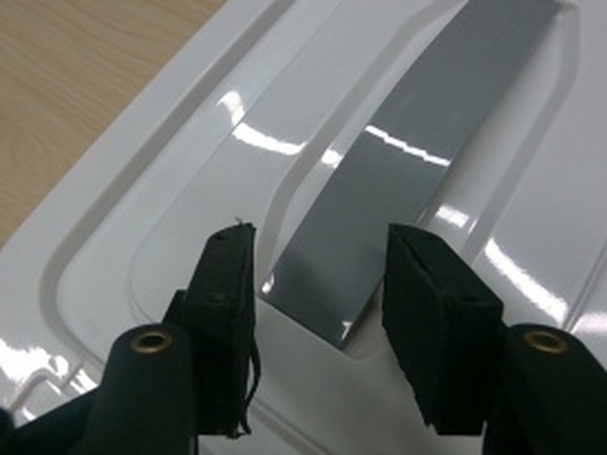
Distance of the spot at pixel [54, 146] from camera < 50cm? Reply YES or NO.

YES

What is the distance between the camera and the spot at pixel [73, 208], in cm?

25.4cm

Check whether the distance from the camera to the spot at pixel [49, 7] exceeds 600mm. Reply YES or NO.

NO

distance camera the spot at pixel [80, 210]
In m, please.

0.253m

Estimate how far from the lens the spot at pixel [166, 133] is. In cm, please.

27.4cm

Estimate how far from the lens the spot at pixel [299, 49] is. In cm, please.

29.2cm

